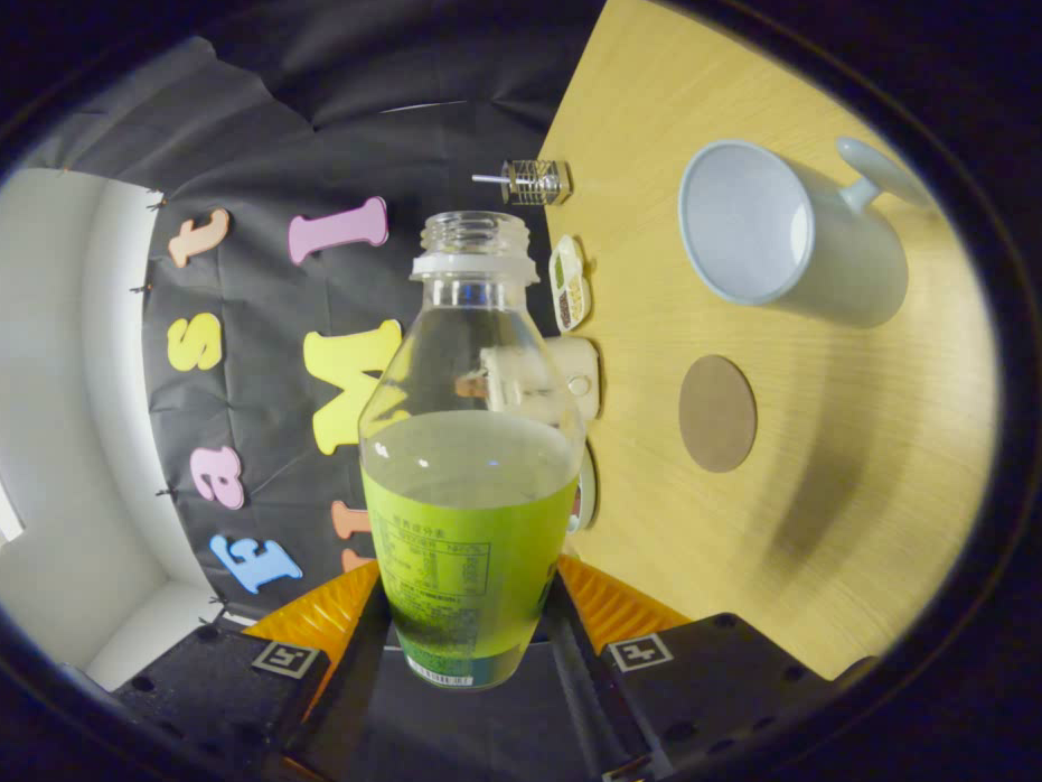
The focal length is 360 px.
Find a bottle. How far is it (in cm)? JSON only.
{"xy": [470, 422], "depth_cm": 7.2}
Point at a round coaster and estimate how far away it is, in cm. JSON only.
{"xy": [713, 403], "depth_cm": 24.3}
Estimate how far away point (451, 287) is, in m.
0.077
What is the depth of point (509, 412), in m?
0.073
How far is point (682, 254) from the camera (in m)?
0.251
